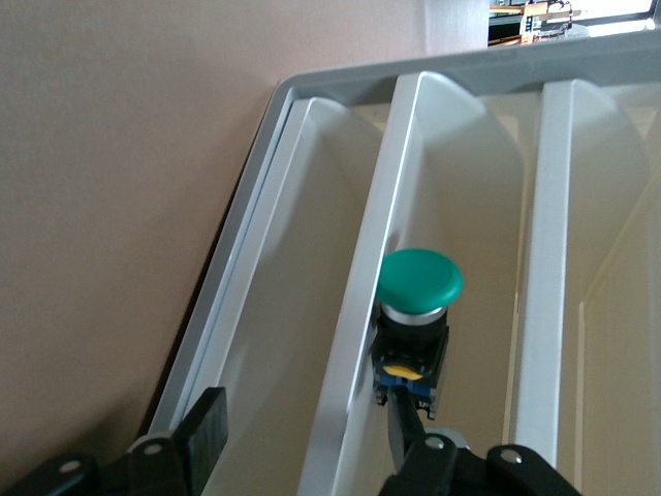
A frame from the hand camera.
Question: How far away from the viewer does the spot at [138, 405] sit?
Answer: 6.8 in.

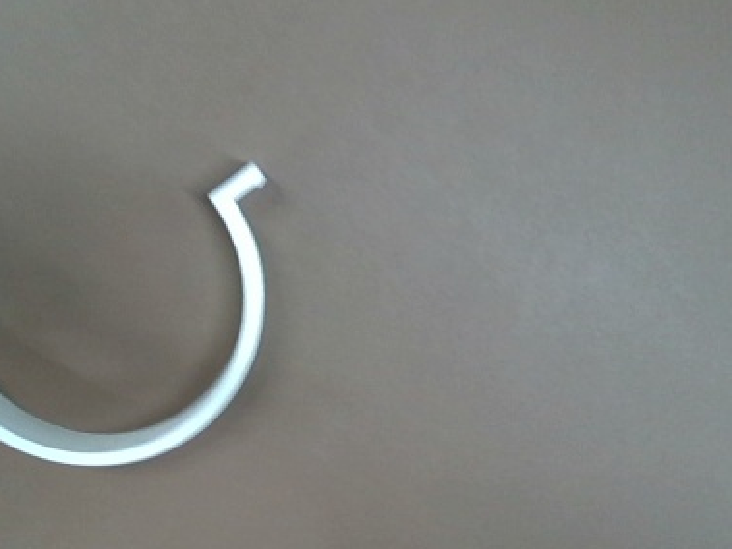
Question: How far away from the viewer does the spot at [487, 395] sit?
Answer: 15.0 in.

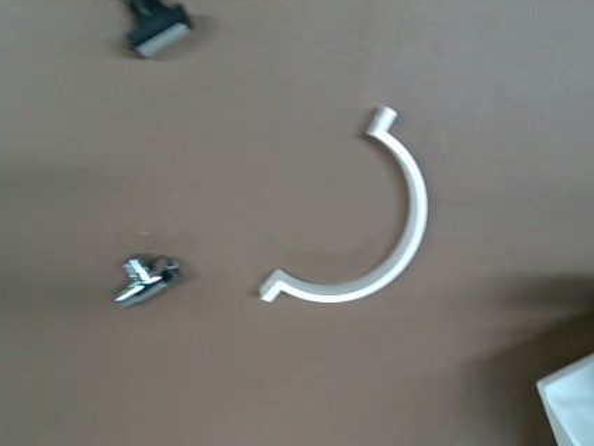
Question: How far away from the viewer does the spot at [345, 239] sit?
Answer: 19.5 in.

